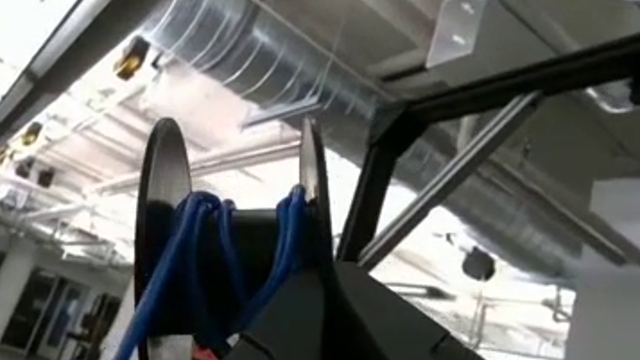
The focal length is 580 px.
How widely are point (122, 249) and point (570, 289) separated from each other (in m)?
3.81

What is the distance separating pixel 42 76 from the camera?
2.64 metres

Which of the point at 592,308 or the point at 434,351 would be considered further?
the point at 592,308

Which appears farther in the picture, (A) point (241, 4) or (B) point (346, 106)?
(B) point (346, 106)

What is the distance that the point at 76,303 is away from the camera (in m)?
5.00

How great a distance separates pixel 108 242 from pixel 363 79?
3.37 meters

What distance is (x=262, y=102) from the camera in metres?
3.03

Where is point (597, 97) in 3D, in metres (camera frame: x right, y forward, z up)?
(0.980, 2.160, 0.292)

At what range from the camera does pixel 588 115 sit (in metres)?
3.18

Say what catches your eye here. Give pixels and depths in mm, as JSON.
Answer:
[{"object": "spool", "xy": [226, 255], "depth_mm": 111}]

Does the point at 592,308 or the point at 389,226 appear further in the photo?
the point at 592,308

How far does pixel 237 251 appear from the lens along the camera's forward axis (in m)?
0.11

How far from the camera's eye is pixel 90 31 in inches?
81.49

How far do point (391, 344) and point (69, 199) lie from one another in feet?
19.50

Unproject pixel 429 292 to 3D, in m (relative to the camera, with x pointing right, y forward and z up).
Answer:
(0.845, 4.650, -0.888)

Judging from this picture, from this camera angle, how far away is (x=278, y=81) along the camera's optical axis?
2.89 m

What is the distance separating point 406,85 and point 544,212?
3.363ft

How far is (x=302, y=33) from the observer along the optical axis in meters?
2.95
